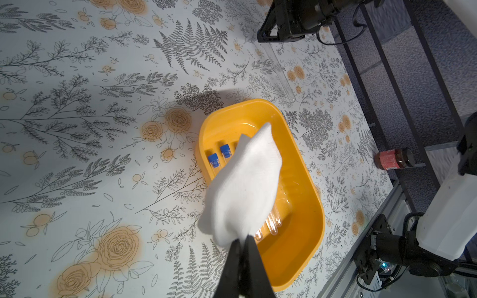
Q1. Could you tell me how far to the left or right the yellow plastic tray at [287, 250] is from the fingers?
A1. 8 centimeters right

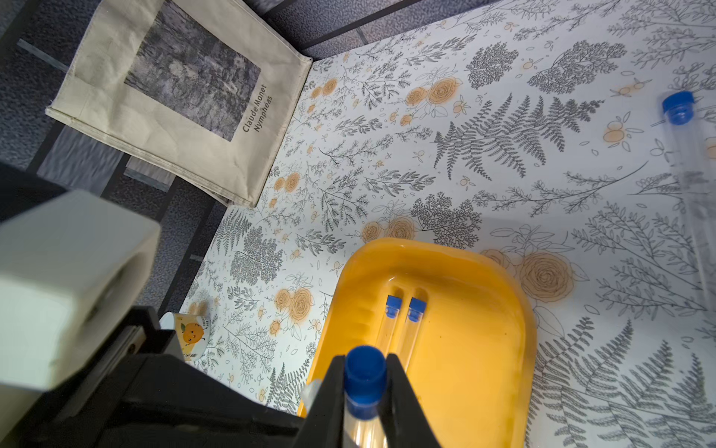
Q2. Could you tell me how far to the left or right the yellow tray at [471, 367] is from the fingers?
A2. 9 centimeters right

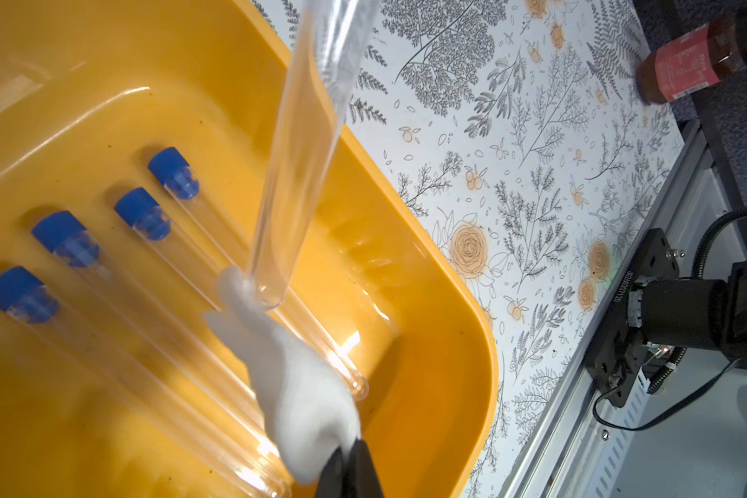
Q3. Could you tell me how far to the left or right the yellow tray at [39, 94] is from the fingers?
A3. 12 centimeters left

